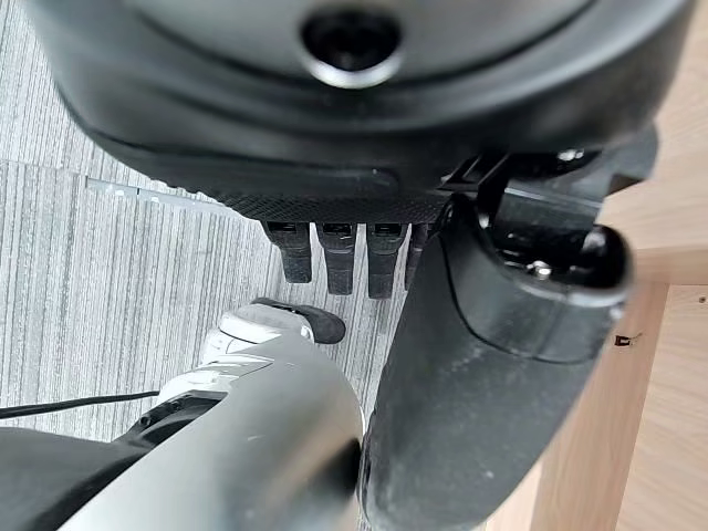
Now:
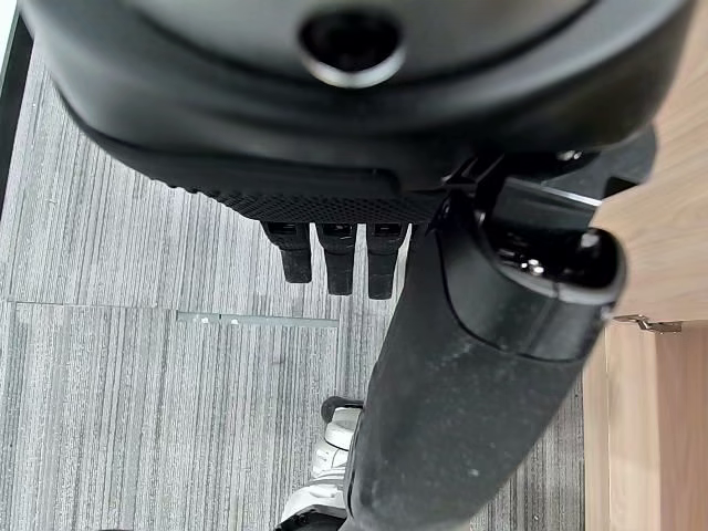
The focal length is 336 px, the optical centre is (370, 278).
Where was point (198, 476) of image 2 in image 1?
[109, 358]
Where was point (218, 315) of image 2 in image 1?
[136, 189]
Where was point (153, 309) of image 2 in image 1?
[58, 170]
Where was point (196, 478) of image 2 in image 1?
[107, 360]
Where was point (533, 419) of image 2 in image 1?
on the gripper
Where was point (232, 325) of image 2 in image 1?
[152, 203]
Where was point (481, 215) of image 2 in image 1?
on the gripper
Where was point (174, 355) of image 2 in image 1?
[82, 227]
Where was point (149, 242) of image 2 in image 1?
[55, 91]
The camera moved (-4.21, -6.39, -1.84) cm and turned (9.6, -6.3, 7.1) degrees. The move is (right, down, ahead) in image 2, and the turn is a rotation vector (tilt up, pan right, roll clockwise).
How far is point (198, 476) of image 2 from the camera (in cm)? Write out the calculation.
In image 1: (109, 358)
Lens distortion: small
Without the rotation = (109, 358) rotated by (-9.6, 6.3, -7.1) degrees = (165, 442)
Parallax in y = 442 - 476 = -34 px
Pixels from centre = 442 - 278 = 164 px
Depth = (focal length · move down - pixels from centre · move ahead) / parallax = (336 · (-6.39) - 164 · (-1.84)) / (-34) = (-2147.04 - (-301.76)) / (-34) = -1845.28 / (-34) = 54.3 cm
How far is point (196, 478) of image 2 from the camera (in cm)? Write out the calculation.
In image 1: (107, 360)
Lens distortion: small
Without the rotation = (107, 360) rotated by (-9.6, 6.3, -7.1) degrees = (163, 444)
Parallax in y = 444 - 478 = -34 px
Pixels from centre = 444 - 278 = 166 px
Depth = (focal length · move down - pixels from centre · move ahead) / parallax = (336 · (-6.39) - 166 · (-1.84)) / (-34) = (-2147.04 - (-305.44)) / (-34) = -1841.6 / (-34) = 54.2 cm
